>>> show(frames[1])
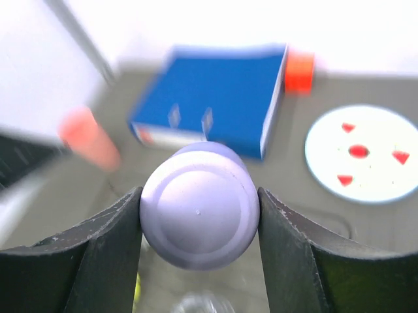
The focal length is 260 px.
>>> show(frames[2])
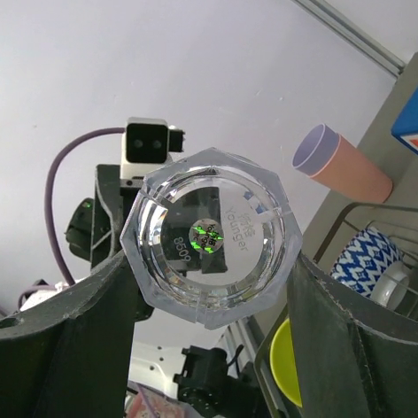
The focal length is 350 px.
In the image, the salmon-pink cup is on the right.
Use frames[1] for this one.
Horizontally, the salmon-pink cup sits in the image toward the left.
